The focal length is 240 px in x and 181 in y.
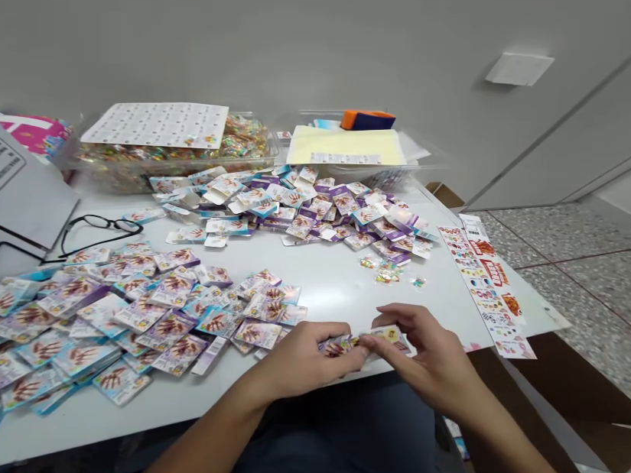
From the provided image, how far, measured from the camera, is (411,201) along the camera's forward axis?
0.679 m

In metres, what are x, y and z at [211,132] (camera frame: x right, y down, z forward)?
(-0.233, -0.309, 0.535)

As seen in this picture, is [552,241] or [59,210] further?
[552,241]

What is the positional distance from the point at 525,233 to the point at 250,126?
2069mm

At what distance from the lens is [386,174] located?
61.5 cm

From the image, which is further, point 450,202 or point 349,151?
point 450,202

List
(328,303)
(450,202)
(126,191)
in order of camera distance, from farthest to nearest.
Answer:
(450,202) → (126,191) → (328,303)

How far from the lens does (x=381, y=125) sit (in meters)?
0.735

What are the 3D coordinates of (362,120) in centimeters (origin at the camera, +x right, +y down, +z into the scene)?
(13.8, -45.4, 72.4)

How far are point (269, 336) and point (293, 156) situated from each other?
48.8cm

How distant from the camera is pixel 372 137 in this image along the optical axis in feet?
2.031

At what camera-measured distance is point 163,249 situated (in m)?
0.468

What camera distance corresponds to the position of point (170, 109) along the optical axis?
560mm

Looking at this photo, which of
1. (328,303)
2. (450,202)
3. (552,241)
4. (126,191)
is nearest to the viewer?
(328,303)

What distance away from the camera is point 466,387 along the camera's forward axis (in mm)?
210

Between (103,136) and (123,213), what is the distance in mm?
208

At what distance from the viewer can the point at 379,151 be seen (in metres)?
0.578

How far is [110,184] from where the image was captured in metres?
0.530

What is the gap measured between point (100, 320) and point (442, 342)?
0.372m

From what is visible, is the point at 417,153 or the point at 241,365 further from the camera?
the point at 417,153

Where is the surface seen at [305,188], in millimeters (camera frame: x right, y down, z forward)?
(-22, -142, 542)

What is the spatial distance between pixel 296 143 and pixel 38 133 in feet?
1.800

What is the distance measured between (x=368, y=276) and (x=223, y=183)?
1.254 ft
